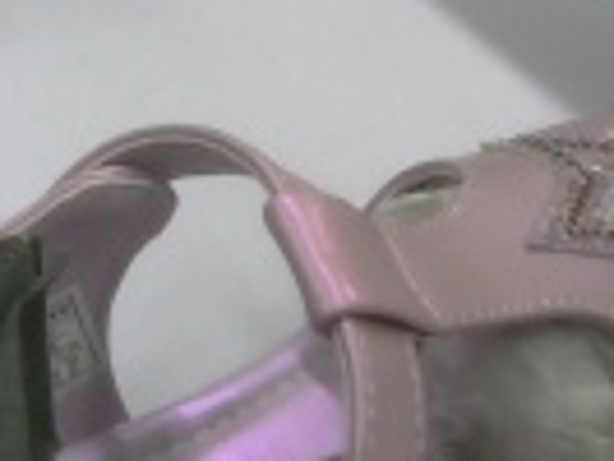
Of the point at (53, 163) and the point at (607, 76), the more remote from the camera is the point at (607, 76).
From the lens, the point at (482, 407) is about fourteen centimetres away.
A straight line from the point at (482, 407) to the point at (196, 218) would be eight centimetres long.
